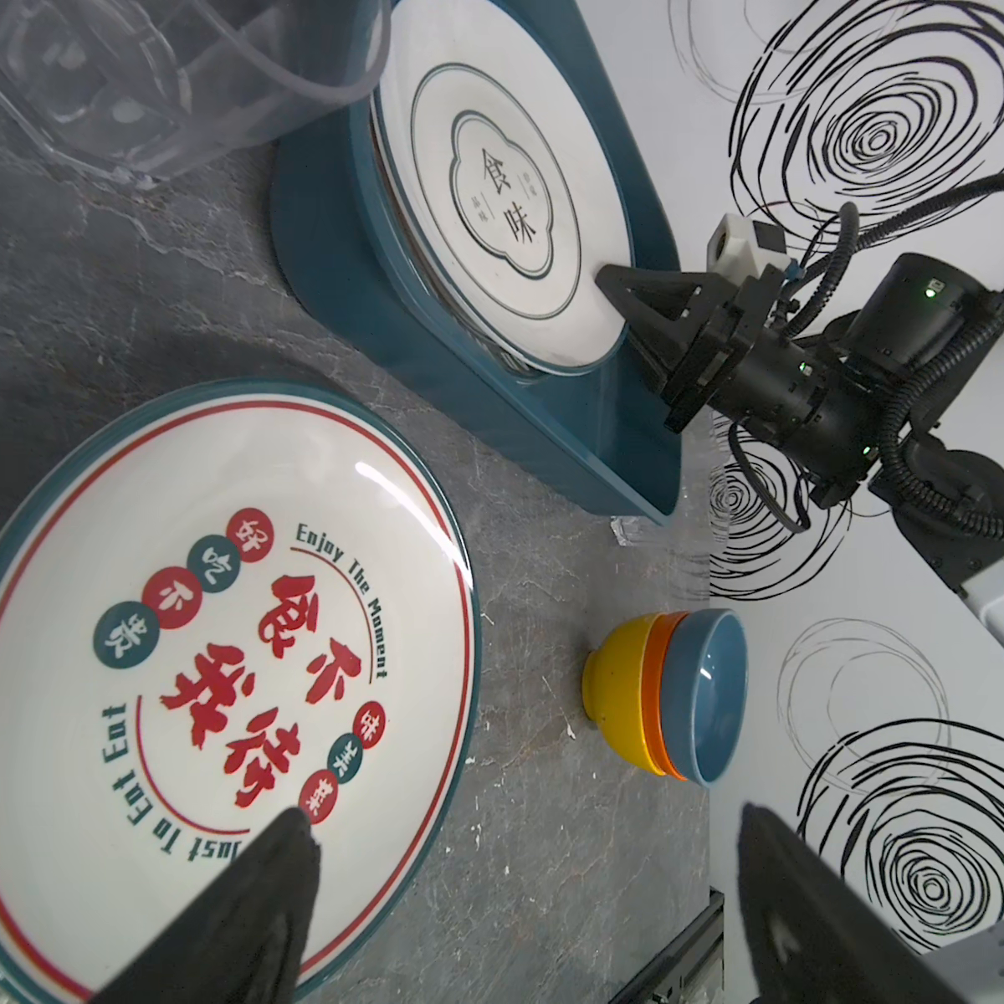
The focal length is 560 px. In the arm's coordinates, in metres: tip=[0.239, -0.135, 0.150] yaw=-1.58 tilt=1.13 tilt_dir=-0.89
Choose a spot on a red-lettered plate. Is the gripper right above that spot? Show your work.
Red-lettered plate: pixel (201, 678)
Where the gripper would land: (123, 736)
Error right in the image ≈ 0.022 m
Error up in the image ≈ 0.012 m
Image right, in the arm's axes = (cos(yaw), sin(yaw)) = (cos(-1.58), sin(-1.58)) = (-0.009, -1.000)
Image up, in the arm's axes = (-sin(yaw), cos(yaw)) = (1.000, -0.009)
Move = error right × image right + error up × image up = 0.022 × (-0.009, -1.000) + 0.012 × (1.000, -0.009) = (0.012, -0.022) m
New position = tip + move = (0.239, -0.135) + (0.012, -0.022) = (0.251, -0.157) m
Distance to move = √(0.012² + (-0.022)²) = 0.025 m
Lined up (within 0.02 m)? 0.025 ≥ 0.02, so no
